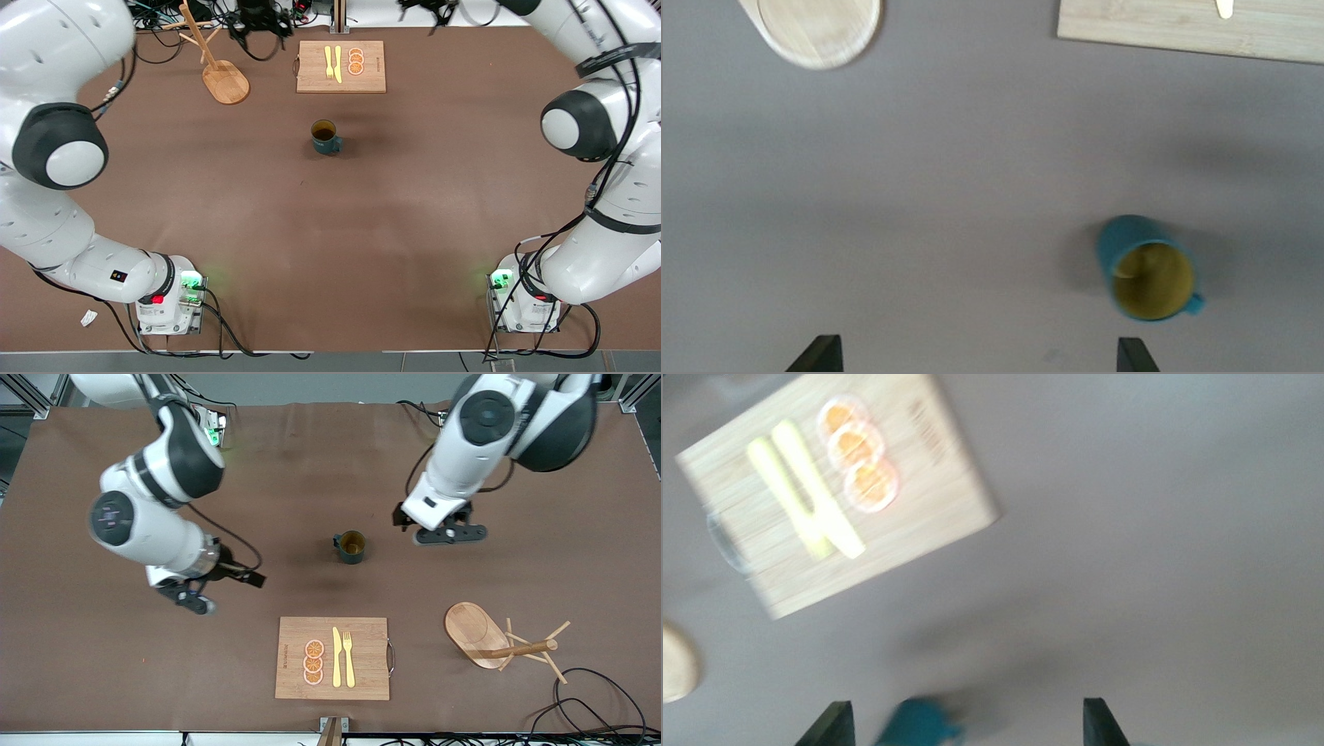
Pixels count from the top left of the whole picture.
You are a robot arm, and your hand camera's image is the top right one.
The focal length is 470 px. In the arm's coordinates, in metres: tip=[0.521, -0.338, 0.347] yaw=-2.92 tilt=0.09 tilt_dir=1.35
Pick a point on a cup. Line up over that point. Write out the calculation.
Cup: at (1149, 270)
Going straight down, the gripper lands at: (1012, 187)
Error right in the image ~ 0.144 m
Error up in the image ~ -0.084 m
Image right, in the arm's axes = (cos(yaw), sin(yaw)) = (cos(-2.92), sin(-2.92)) = (-0.976, -0.220)
Image up, in the arm's axes = (-sin(yaw), cos(yaw)) = (0.220, -0.976)
Move = error right * image right + error up * image up = 0.144 * (-0.976, -0.220) + (-0.084) * (0.220, -0.976) = (-0.159, 0.050) m
Target = tip + move = (0.521, -0.338) + (-0.159, 0.050) = (0.362, -0.288) m
Length of the move = sqrt((-0.159)**2 + 0.050**2) = 0.167 m
Already lined up (within 0.02 m)? 0.167 >= 0.02, so no
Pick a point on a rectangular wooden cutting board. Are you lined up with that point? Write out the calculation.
Rectangular wooden cutting board: at (1139, 1)
Going straight down, the gripper lands at: (1012, 187)
Error right in the image ~ 0.128 m
Error up in the image ~ 0.189 m
Image right, in the arm's axes = (cos(yaw), sin(yaw)) = (cos(-2.92), sin(-2.92)) = (-0.976, -0.220)
Image up, in the arm's axes = (-sin(yaw), cos(yaw)) = (0.220, -0.976)
Move = error right * image right + error up * image up = 0.128 * (-0.976, -0.220) + 0.189 * (0.220, -0.976) = (-0.083, -0.213) m
Target = tip + move = (0.521, -0.338) + (-0.083, -0.213) = (0.438, -0.551) m
Length of the move = sqrt((-0.083)**2 + (-0.213)**2) = 0.229 m
Lined up (within 0.02 m)? 0.229 >= 0.02, so no
